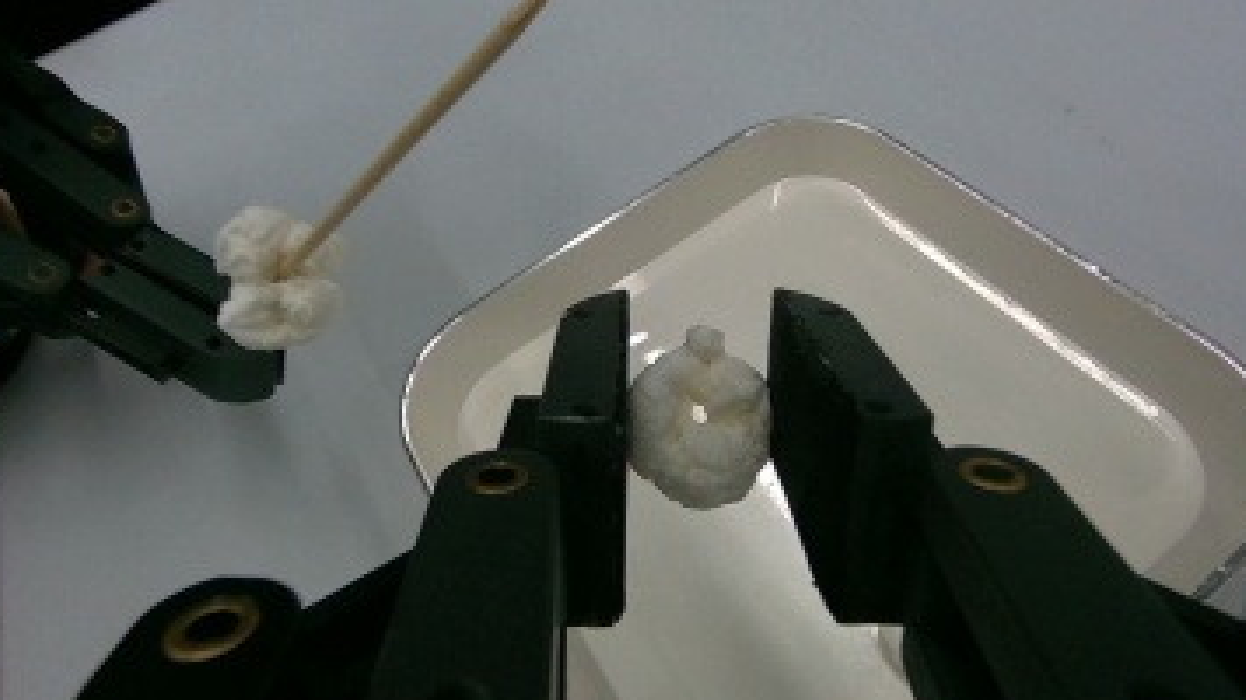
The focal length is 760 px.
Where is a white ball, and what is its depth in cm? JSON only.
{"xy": [698, 432], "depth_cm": 8.4}
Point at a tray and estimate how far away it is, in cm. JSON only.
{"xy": [1121, 344], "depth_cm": 16.7}
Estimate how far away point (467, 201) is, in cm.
25.7
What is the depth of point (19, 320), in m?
0.165
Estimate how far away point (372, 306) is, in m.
0.236
